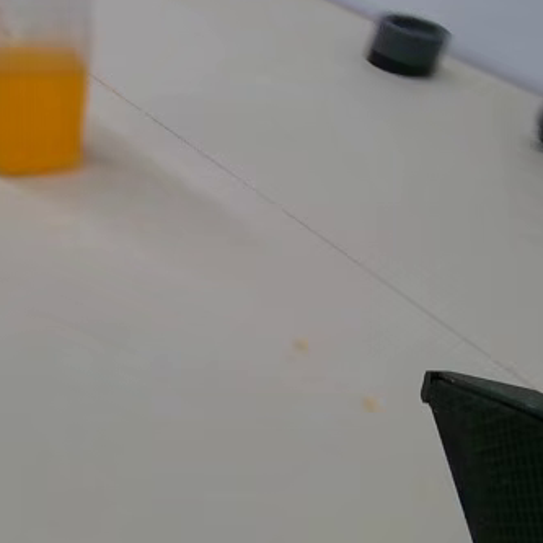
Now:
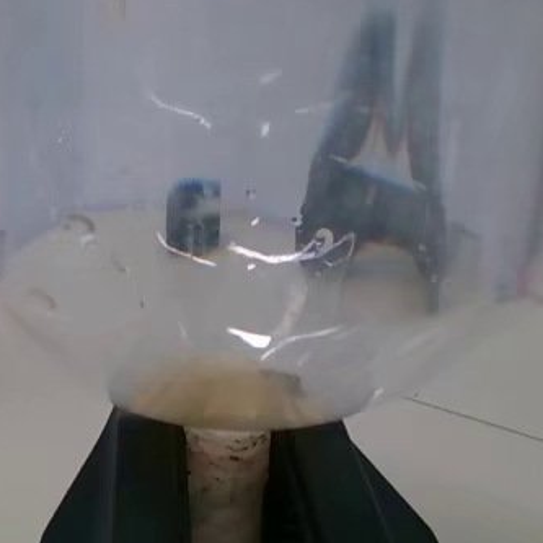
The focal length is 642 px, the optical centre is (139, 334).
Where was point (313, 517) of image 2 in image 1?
on the gripper
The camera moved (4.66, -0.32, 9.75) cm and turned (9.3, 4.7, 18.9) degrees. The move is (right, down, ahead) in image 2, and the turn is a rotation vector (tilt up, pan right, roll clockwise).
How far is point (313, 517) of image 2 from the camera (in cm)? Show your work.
Match in image 1: it moves with the camera, so can't triangulate
Estimated depth ≈ 6.3 cm
